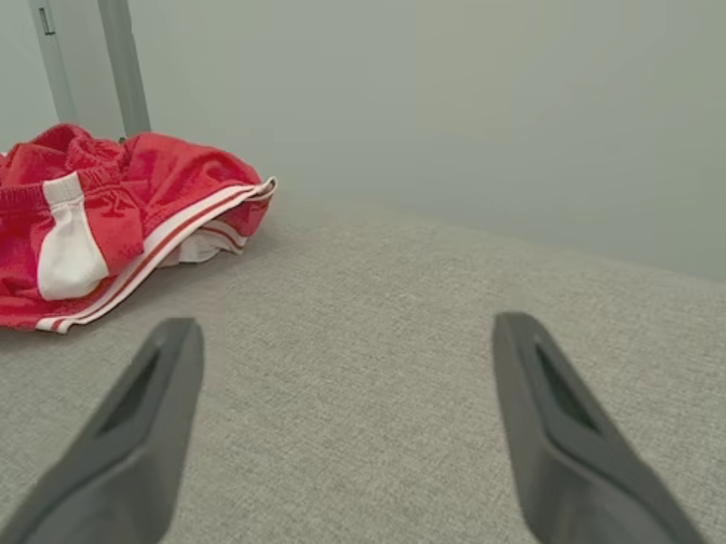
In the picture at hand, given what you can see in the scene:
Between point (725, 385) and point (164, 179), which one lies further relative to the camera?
point (164, 179)

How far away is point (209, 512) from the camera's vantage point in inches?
10.43

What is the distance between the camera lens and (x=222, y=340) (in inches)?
14.31

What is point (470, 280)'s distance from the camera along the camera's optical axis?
41.1cm

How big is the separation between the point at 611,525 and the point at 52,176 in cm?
42.9

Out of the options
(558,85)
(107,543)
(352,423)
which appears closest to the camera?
(107,543)

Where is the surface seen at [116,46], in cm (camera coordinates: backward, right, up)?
(-97.5, -33.8, 30.8)

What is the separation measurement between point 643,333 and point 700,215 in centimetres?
36.1

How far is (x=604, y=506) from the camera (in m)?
0.079

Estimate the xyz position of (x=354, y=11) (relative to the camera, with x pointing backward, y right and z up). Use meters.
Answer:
(-0.762, -0.010, 0.273)

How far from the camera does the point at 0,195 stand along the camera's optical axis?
1.255 ft

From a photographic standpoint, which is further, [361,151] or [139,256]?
[361,151]

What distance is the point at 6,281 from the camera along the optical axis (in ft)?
1.249

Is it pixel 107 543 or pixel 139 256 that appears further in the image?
pixel 139 256

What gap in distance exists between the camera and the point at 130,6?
936 mm

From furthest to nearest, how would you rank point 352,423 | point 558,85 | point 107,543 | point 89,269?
point 558,85 > point 89,269 > point 352,423 > point 107,543

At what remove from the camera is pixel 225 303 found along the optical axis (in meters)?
0.396

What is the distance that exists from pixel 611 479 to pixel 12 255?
0.383 m

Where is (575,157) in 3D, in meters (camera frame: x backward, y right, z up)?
(-0.708, 0.202, 0.109)

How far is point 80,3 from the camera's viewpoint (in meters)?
0.945

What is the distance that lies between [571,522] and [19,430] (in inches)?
11.48

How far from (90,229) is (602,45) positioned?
0.482 metres

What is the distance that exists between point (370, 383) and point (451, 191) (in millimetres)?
496
